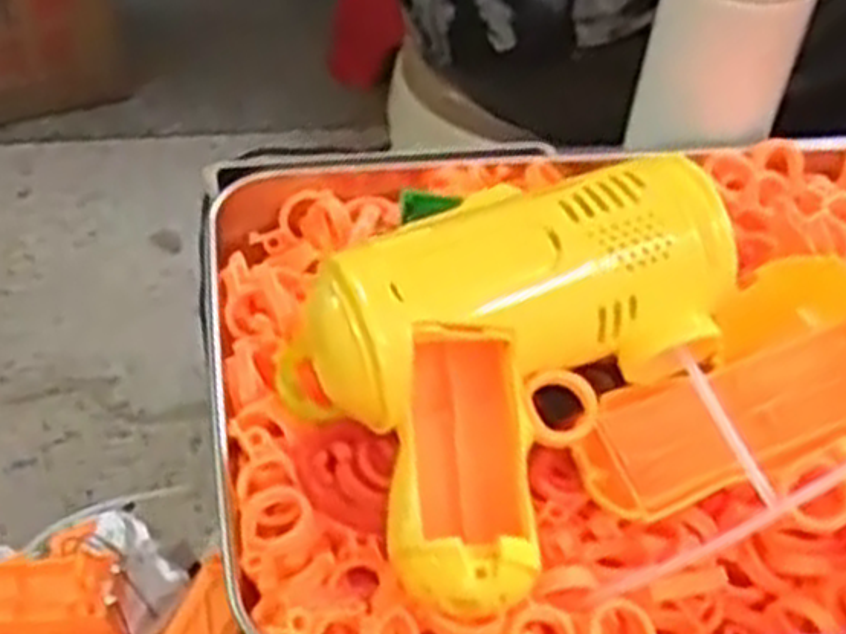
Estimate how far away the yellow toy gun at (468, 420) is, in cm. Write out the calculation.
Edges: (705, 171), (401, 580)
True span ~ 15.6 cm
Span in the image = sqrt((705 - 401)**2 + (580 - 171)**2) = 510 px
Focal length ~ 1210 px
Depth = focal length * true span / span in the image = 1210 * 15.6 / 510 = 37.0 cm
